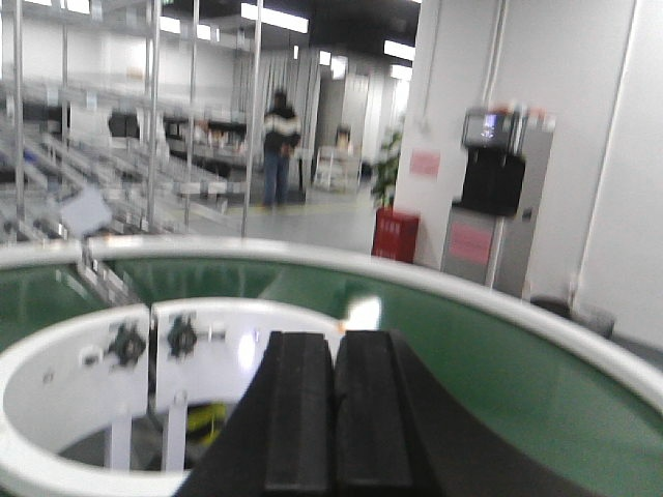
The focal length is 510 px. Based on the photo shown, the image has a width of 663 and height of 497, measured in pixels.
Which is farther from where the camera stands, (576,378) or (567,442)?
(576,378)

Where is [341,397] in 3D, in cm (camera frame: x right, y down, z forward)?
(0.2, 3.0, 9.4)

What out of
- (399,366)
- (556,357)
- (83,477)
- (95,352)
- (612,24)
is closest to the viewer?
(399,366)

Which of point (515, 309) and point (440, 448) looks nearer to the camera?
point (440, 448)

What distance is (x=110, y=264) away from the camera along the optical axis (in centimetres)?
140.7

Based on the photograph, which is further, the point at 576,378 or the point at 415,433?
the point at 576,378

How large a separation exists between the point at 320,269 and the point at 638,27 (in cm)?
233.1

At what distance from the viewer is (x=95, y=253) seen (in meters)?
1.424

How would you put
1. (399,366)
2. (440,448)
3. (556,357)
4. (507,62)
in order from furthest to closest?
(507,62) → (556,357) → (399,366) → (440,448)

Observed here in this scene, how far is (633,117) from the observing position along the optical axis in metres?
2.732

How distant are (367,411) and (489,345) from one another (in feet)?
3.666

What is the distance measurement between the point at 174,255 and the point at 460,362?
0.903m

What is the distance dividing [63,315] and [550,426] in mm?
952

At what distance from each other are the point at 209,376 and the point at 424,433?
110.1cm

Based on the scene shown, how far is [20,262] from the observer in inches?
52.00

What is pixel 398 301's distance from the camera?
1.342 metres

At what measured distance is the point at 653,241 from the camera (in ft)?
8.855

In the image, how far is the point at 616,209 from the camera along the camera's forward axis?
2.808 meters

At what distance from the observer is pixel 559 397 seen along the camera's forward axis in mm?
938

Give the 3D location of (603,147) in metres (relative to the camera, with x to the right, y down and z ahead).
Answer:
(1.515, -0.460, 2.839)

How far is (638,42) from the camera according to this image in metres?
2.694

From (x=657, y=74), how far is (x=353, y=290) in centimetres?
226.2

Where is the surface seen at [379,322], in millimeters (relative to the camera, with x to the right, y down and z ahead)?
(120, 215, 1201)
